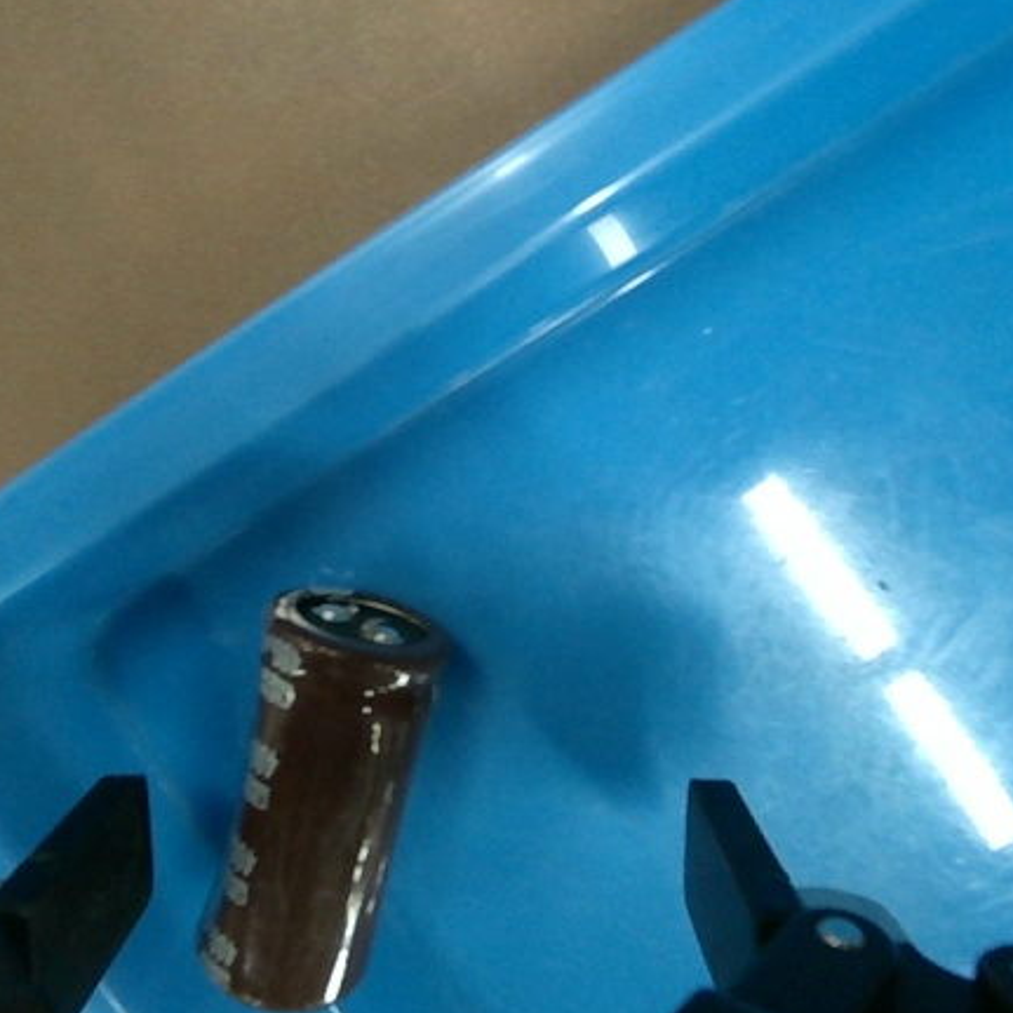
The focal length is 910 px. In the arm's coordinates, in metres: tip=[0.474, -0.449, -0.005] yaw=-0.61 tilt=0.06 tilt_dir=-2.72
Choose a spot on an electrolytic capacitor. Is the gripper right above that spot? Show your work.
Electrolytic capacitor: pixel (320, 830)
Spot straight below the gripper: (418, 830)
Error right in the image ≈ -0.012 m
Error up in the image ≈ 0.015 m
Image right, in the arm's axes = (cos(yaw), sin(yaw)) = (cos(-0.61), sin(-0.61)) = (0.820, -0.573)
Image up, in the arm's axes = (-sin(yaw), cos(yaw)) = (0.573, 0.820)
Move = error right × image right + error up × image up = -0.012 × (0.820, -0.573) + 0.015 × (0.573, 0.820) = (-0.001, 0.019) m
Target = tip + move = (0.474, -0.449) + (-0.001, 0.019) = (0.473, -0.430) m
Length of the move = √((-0.001)² + 0.019²) = 0.019 m
Lined up (within 0.02 m)? 0.019 < 0.02, so yes
